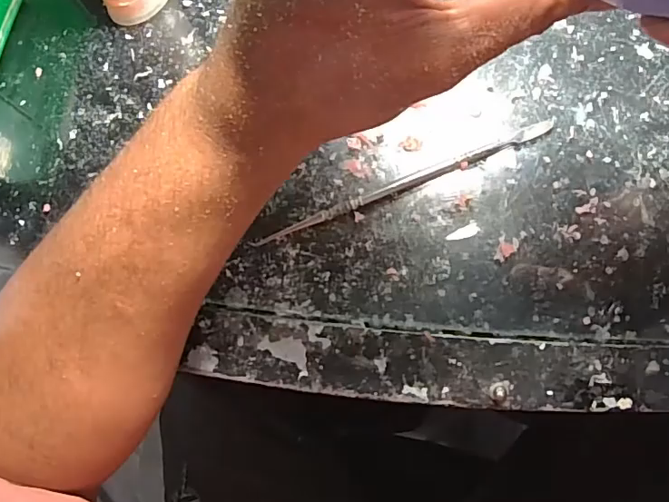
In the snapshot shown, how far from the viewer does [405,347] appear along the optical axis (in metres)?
0.25

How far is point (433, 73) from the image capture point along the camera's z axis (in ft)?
0.48

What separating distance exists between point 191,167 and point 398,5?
0.285 feet

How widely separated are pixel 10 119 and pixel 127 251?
0.20m

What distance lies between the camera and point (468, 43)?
145 mm

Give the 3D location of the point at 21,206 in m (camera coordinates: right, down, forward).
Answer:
(-0.187, -0.022, 0.293)

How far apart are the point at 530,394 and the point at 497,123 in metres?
0.13

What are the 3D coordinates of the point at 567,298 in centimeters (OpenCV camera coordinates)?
(10.7, 2.3, 24.2)

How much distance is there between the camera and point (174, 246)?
7.62 inches

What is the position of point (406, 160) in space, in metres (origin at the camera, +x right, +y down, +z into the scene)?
(0.035, -0.044, 0.266)

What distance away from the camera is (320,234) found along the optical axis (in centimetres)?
26.4

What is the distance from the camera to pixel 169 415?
0.55 meters

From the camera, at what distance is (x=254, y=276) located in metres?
0.27

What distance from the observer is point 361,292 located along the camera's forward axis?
257 mm

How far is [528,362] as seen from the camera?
24.1 cm
